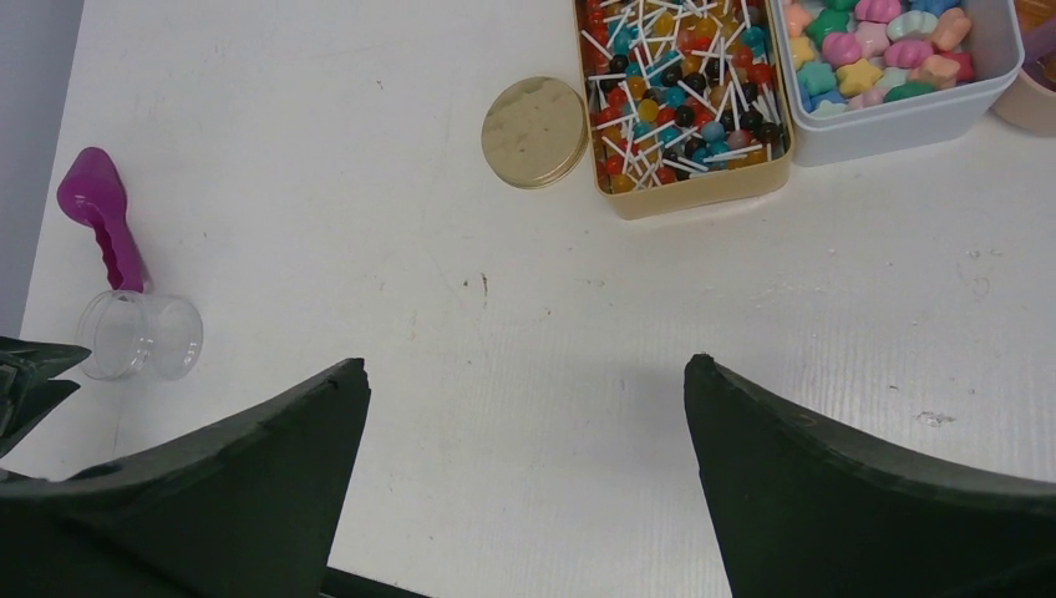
* **closer: the purple scoop at (94,199) or the gold lid:** The gold lid
* **the gold lid_width:** 8cm
